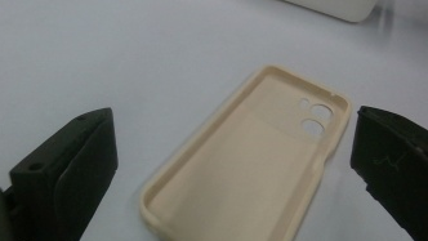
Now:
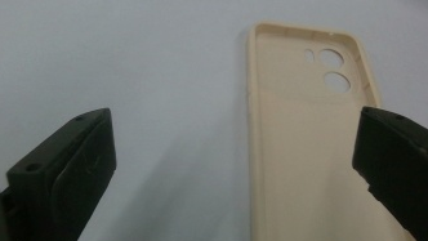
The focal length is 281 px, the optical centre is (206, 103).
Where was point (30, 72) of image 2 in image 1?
[50, 118]
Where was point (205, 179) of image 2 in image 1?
[196, 197]
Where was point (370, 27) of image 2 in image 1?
[332, 69]
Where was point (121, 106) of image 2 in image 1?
[125, 141]
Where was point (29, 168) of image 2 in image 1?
on the gripper
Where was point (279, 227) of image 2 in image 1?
[260, 234]
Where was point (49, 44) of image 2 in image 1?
[66, 95]
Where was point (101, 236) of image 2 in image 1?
out of view
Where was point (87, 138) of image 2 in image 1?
on the gripper
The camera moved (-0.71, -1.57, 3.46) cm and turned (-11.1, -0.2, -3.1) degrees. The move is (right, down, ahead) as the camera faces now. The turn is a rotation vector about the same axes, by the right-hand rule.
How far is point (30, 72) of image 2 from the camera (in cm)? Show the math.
Same point in image 1: (50, 118)
Lens distortion: small
With the camera's turn undone = (50, 118) rotated by (11.1, 0.2, 3.1) degrees = (50, 55)
Parallax in x = 50 - 30 = 20 px
Pixels from centre = 50 - 206 = -156 px
Depth = (focal length * move right - pixels from centre * move ahead) / parallax = (281 * (-0.71) - (-156) * 3.46) / 20 = (-199.51 - (-539.76)) / 20 = 340.25 / 20 = 17.0 cm
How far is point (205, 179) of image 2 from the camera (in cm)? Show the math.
Same point in image 1: (196, 197)
Lens distortion: small
With the camera's turn undone = (196, 197) rotated by (11.1, 0.2, 3.1) degrees = (194, 139)
Parallax in y = 139 - 179 = -40 px
Pixels from centre = 139 - 103 = 36 px
Depth = (focal length * move down - pixels from centre * move ahead) / parallax = (281 * (-1.57) - 36 * 3.46) / (-40) = (-441.17 - 124.56) / (-40) = -565.73 / (-40) = 14.1 cm
